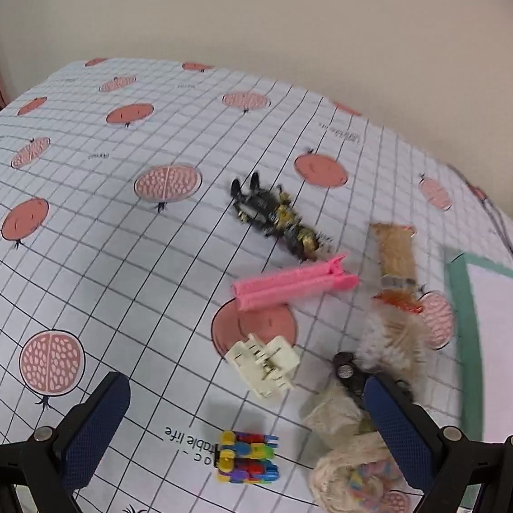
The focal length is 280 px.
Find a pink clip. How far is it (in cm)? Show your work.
Position in the image: (320, 277)
Endpoints: (292, 269), (299, 297)
Size in pixels = √((299 − 292)² + (297 − 269)²) = 29 px
Physical size ≈ 2.3 cm
Depth = focal length × physical size ÷ size in pixels = 280 × 2.3 ÷ 29 = 22.2 cm
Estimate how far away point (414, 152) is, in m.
0.362
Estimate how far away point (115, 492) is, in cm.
15.8
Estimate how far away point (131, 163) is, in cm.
27.9
